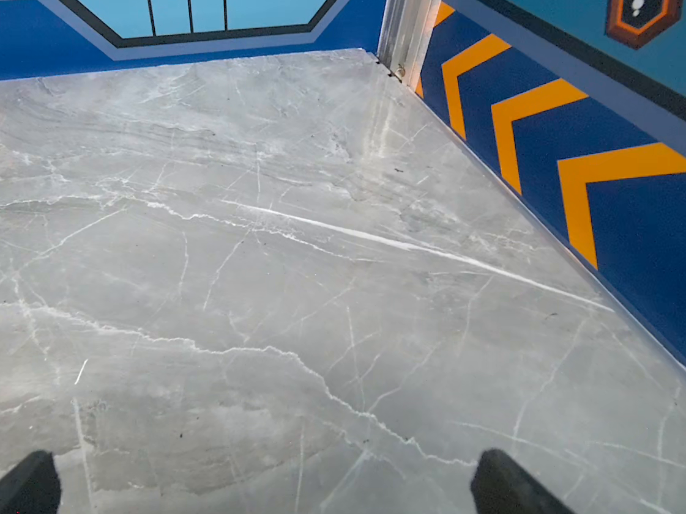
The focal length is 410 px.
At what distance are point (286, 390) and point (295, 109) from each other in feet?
0.785

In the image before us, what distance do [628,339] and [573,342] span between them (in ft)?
0.101

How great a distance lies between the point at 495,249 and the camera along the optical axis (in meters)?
0.275

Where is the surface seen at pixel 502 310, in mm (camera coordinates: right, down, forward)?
(83, 26, 244)

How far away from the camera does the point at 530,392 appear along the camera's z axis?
0.704 ft

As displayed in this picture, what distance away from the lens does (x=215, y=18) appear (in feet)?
1.282

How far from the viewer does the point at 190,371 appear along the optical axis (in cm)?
18.7

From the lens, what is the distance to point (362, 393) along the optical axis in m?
0.198

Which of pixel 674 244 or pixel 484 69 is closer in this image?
pixel 674 244

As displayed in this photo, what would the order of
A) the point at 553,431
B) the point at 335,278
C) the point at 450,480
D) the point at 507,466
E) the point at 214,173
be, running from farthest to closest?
1. the point at 214,173
2. the point at 335,278
3. the point at 553,431
4. the point at 450,480
5. the point at 507,466

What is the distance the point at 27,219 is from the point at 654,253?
1.321 ft

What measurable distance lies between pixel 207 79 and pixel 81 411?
0.295 m

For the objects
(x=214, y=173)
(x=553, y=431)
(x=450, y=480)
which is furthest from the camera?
(x=214, y=173)

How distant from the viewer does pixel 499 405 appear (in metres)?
0.207

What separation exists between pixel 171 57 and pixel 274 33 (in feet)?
0.370

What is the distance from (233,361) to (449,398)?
3.99 inches

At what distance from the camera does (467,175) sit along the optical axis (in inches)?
12.64

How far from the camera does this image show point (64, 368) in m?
0.175

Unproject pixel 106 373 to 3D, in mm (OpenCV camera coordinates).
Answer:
(-110, 51, 178)

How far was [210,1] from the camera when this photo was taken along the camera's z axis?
37.9cm

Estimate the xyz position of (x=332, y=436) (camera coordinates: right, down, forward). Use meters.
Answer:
(-0.006, 0.072, 0.182)

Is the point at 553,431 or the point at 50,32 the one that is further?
the point at 50,32
